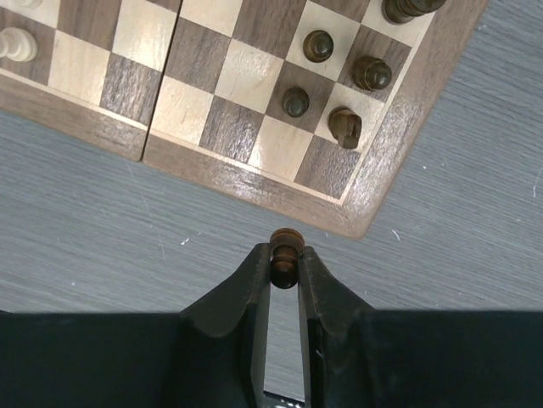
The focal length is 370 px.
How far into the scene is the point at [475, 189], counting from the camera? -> Approximately 0.239 meters
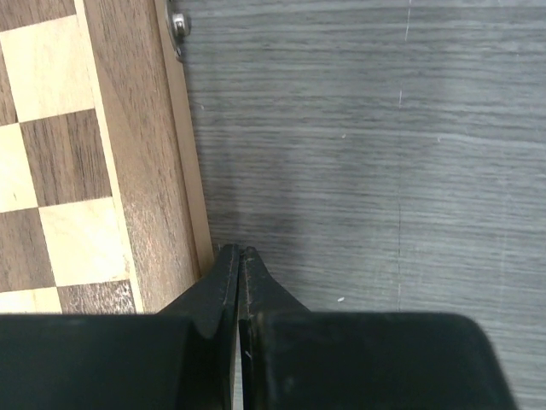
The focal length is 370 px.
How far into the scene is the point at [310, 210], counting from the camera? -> Approximately 0.144 meters
